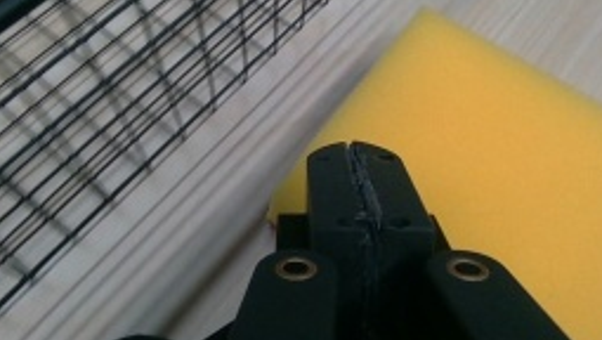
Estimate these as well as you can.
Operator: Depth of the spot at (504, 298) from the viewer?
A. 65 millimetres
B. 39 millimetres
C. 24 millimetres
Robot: A. 65 millimetres
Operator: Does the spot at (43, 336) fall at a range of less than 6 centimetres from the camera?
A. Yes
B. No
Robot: B. No
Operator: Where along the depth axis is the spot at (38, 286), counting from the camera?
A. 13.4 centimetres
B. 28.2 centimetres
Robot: A. 13.4 centimetres
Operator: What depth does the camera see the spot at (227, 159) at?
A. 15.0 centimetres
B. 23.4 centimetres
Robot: A. 15.0 centimetres
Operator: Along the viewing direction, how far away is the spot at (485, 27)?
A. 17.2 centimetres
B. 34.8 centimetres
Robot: A. 17.2 centimetres
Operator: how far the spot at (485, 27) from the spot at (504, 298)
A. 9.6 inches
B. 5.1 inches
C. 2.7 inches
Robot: B. 5.1 inches
